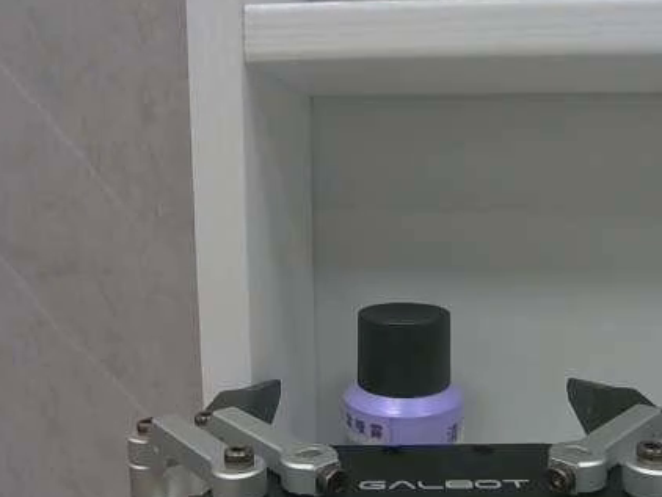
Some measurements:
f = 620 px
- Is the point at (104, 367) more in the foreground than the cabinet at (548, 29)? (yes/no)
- No.
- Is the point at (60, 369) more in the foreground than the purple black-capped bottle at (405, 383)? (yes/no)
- No.
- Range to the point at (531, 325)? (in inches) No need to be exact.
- 11 in.
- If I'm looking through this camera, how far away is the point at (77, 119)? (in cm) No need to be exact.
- 32 cm.
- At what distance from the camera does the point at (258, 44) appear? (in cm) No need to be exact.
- 19 cm.
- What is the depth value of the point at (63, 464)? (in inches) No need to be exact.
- 14 in.
